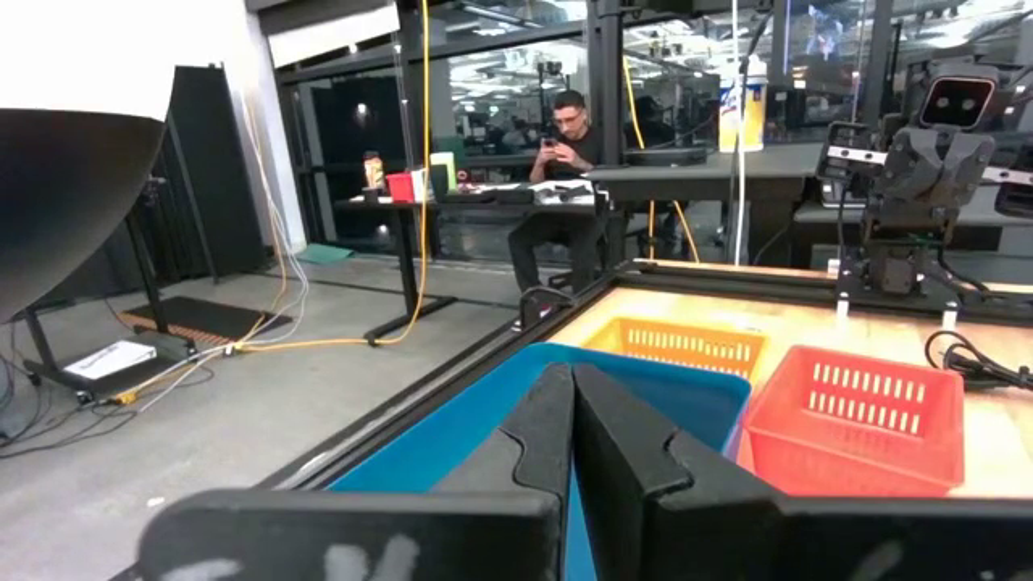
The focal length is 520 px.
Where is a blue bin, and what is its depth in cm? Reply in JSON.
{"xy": [698, 396], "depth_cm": 40.0}
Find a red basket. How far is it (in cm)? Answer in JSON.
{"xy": [851, 426], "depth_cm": 42.1}
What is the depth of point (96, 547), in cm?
155.1
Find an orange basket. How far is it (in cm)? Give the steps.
Pixel: (704, 347)
Edges: (603, 326), (758, 358)
Span in pixels = sqrt((758 - 603)^2 + (358 - 326)^2) = 158 px
Physical span ≈ 14.8 cm
Depth = focal length * physical span / span in pixels = 520 * 14.8 / 158 = 48.7 cm
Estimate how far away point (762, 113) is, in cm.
127.0
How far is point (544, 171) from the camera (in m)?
2.910
